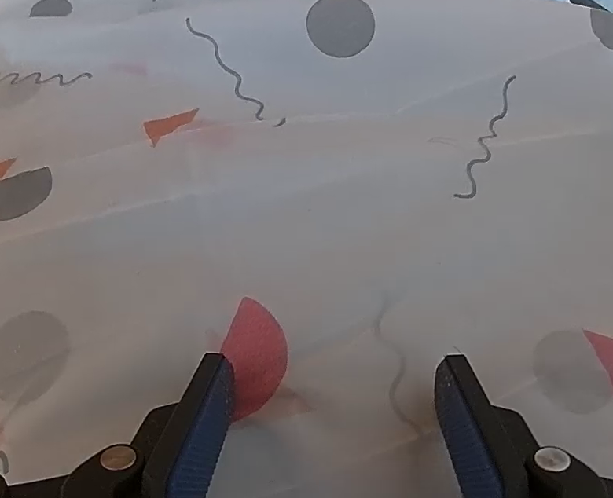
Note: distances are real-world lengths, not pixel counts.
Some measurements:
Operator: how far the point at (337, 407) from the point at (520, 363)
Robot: Close to 5.6 cm.
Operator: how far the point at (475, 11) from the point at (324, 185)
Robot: Close to 11.0 cm.
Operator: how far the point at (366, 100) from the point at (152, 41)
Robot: Close to 11.2 cm.
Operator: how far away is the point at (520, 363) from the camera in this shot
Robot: Depth: 12.9 cm.
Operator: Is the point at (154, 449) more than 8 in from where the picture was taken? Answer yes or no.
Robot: no
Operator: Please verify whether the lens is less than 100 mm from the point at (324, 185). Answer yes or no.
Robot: no
